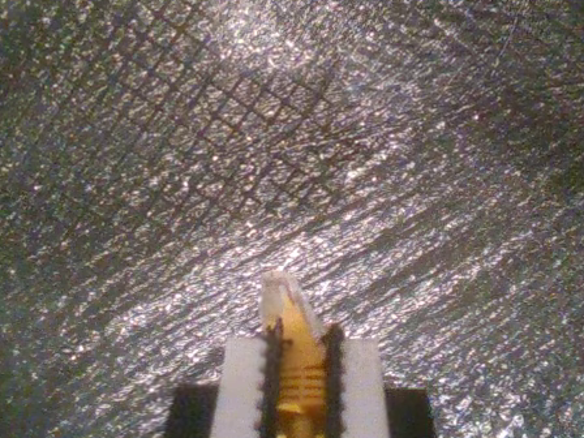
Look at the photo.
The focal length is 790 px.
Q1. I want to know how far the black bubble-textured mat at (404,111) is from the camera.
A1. 11.5 inches

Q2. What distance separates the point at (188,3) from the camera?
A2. 10.8 inches

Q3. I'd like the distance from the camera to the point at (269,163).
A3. 11.4 inches

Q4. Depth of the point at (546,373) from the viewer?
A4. 12.4 inches

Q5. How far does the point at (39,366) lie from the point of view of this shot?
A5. 11.8 inches

